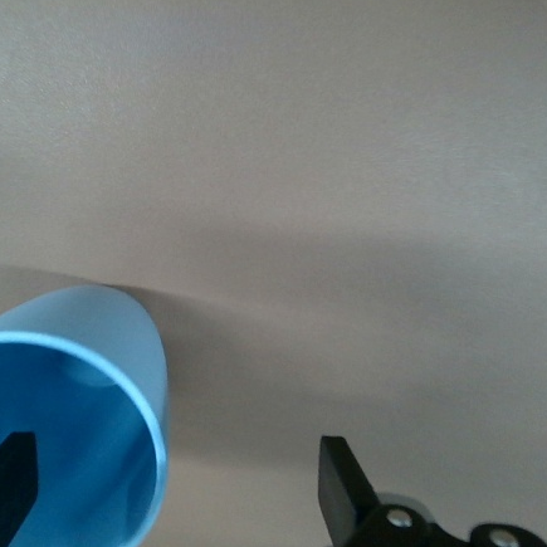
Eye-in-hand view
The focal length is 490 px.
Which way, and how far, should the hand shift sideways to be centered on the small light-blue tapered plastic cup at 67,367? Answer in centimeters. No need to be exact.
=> That's 6 cm to the left.
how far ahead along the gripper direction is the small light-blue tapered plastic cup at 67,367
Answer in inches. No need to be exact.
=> The small light-blue tapered plastic cup at 67,367 is 3 in ahead.
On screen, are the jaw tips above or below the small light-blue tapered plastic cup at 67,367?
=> The jaw tips appear below the small light-blue tapered plastic cup at 67,367 in the photo.
